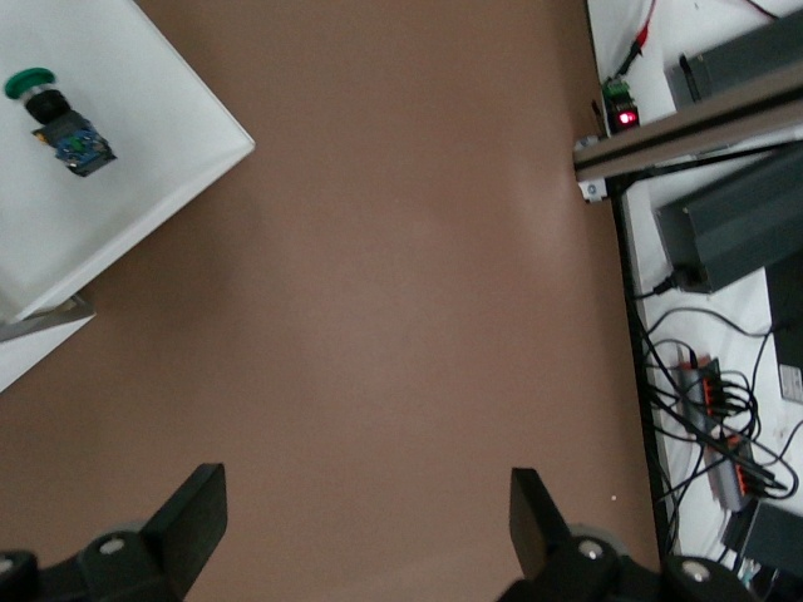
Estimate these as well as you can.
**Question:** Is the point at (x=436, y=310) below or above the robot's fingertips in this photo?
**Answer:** Above.

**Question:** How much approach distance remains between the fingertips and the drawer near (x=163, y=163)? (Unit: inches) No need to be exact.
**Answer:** 11 in.

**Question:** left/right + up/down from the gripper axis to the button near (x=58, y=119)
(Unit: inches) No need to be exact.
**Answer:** Left: 10 in and up: 7 in.

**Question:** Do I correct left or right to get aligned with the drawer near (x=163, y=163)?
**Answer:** Left.

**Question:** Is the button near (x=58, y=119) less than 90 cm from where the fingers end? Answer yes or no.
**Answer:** Yes.

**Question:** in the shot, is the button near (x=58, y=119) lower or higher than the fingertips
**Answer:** Higher.

